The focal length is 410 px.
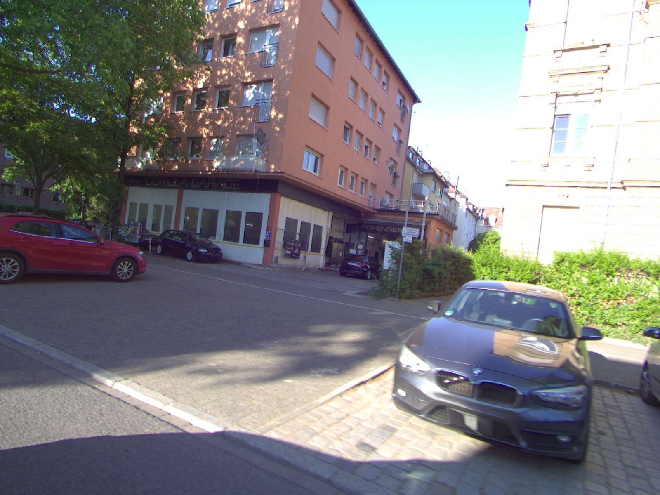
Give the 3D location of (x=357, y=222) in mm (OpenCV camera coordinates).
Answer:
(2117, -1838, 31568)

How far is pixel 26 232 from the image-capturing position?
30.5 feet

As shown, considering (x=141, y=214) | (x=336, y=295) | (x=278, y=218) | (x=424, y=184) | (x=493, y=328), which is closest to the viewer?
(x=493, y=328)

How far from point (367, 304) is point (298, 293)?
2.40 metres

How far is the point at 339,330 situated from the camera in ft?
26.3

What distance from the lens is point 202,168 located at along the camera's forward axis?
78.0 ft

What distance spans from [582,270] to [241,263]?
52.7 ft

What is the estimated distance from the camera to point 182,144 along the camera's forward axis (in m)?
24.8

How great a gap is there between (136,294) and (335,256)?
22.2m

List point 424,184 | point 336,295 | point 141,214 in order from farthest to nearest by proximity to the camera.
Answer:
1. point 424,184
2. point 141,214
3. point 336,295

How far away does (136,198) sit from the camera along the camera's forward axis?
88.7ft

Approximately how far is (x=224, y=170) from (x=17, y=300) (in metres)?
15.7

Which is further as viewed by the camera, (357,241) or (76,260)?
(357,241)

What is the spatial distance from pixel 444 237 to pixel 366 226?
647cm

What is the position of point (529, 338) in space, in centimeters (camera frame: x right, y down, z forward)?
(200, 88, 406)

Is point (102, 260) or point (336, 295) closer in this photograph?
point (102, 260)

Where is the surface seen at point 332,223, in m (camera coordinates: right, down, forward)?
(0.17, -1.78, 31.48)

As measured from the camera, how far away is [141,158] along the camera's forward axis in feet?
82.3

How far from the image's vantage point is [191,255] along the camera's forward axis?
2053cm

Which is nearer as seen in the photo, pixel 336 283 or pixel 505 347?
pixel 505 347

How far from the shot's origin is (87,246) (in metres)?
10.3

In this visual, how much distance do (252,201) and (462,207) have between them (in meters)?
58.1

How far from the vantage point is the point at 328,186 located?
25.5m
